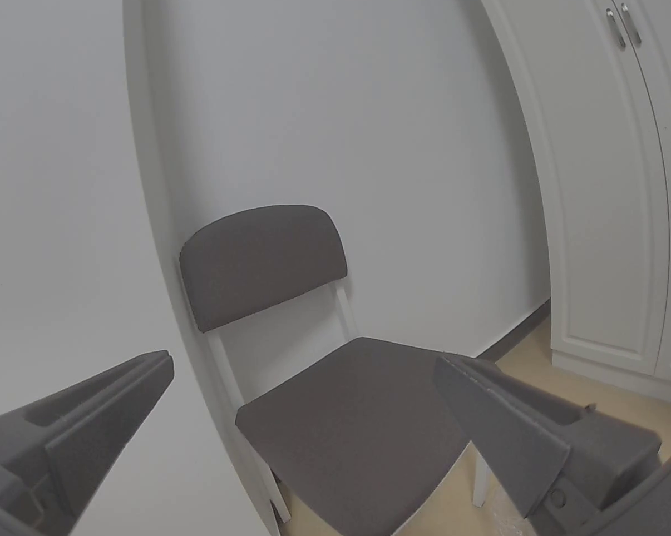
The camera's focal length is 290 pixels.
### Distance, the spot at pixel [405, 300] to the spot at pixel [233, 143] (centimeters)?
66.7 cm

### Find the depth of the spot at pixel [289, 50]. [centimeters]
63.5 cm

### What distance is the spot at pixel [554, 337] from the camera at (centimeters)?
93.5 cm

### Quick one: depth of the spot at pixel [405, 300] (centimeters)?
89.2 cm

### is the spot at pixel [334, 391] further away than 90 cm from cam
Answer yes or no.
no

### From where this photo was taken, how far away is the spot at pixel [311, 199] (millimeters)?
720 mm

